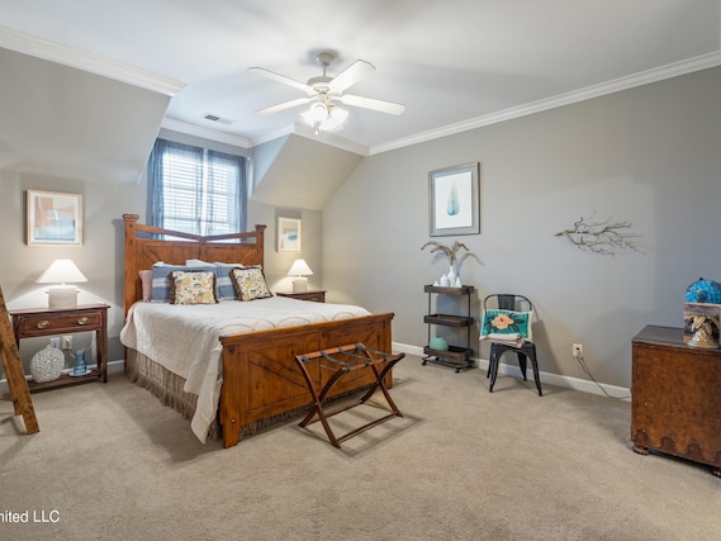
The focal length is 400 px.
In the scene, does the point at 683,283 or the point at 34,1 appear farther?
the point at 683,283

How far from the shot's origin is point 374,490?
202cm

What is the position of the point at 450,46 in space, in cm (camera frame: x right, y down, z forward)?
(64, -159, 282)

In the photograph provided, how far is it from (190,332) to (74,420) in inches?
42.5

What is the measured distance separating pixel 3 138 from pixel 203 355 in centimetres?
264

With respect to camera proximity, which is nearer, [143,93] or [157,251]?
[143,93]

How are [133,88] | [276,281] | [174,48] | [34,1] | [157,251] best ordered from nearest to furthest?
[34,1], [174,48], [133,88], [157,251], [276,281]

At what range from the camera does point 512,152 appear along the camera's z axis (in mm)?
4082

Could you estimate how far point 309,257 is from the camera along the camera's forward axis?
230 inches

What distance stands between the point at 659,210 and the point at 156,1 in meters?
3.90

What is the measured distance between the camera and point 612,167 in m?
3.47

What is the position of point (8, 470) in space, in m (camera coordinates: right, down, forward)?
(-1.92, 1.09, 2.14)

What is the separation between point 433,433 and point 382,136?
3.55 metres

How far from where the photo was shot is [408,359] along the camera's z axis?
4.70m

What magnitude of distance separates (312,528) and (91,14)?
3219 millimetres

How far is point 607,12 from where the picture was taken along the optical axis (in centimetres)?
246

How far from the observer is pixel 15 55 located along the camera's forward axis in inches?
112

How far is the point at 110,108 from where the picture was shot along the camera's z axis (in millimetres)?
3449

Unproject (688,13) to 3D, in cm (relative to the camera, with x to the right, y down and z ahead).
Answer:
(202, -159, 248)

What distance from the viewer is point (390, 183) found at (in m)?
5.16

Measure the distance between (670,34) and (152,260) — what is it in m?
4.81

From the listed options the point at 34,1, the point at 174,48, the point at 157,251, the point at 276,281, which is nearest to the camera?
the point at 34,1

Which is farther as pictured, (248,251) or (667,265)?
(248,251)
